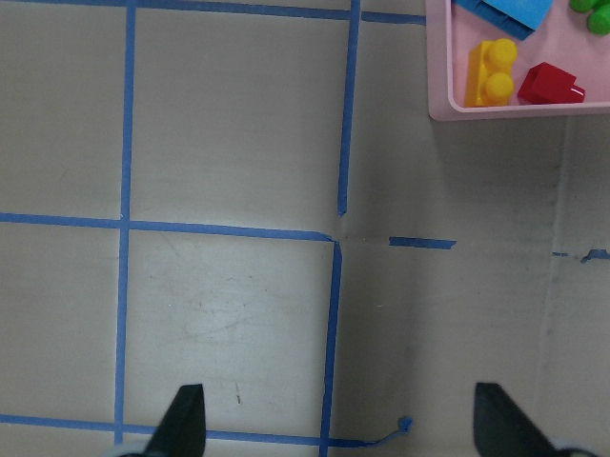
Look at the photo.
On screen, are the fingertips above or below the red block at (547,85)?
below

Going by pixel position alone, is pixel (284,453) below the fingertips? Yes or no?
yes

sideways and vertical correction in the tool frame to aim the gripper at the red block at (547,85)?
22.7 centimetres right / 17.1 centimetres up

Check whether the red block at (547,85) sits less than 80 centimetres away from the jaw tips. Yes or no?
yes

